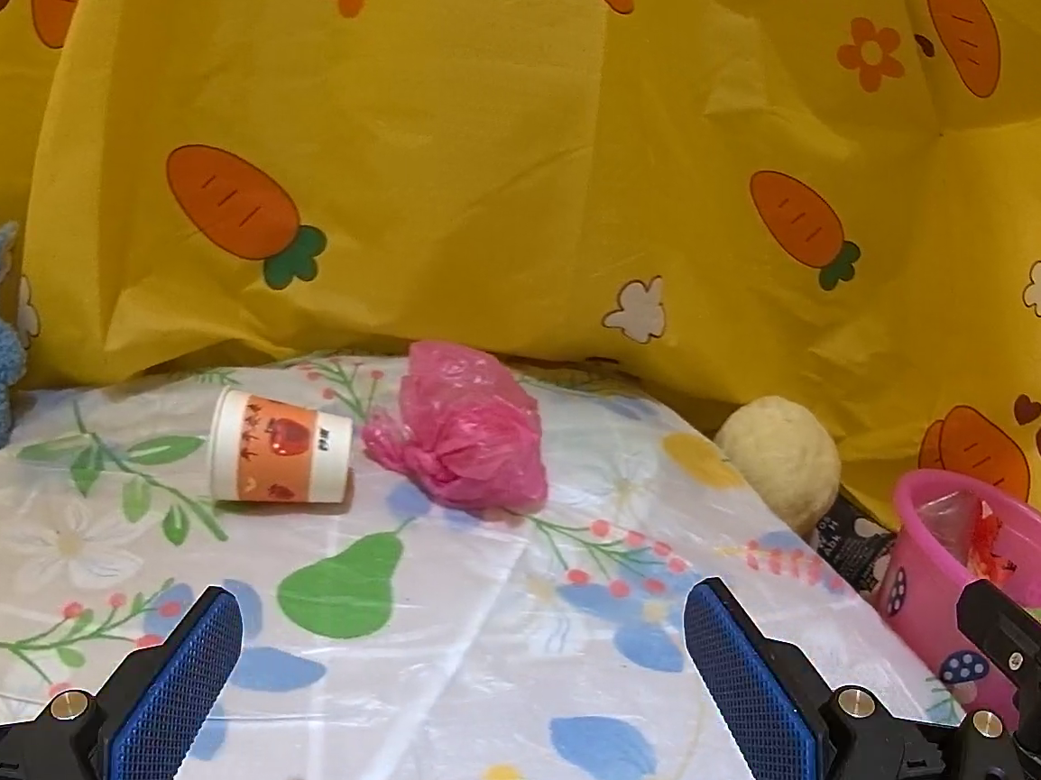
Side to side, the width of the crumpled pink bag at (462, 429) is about 11.1 centimeters.
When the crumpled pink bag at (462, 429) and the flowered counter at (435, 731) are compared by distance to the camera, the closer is the flowered counter.
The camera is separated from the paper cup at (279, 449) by 29.6 centimeters.
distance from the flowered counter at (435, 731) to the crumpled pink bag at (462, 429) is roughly 17.3 centimeters
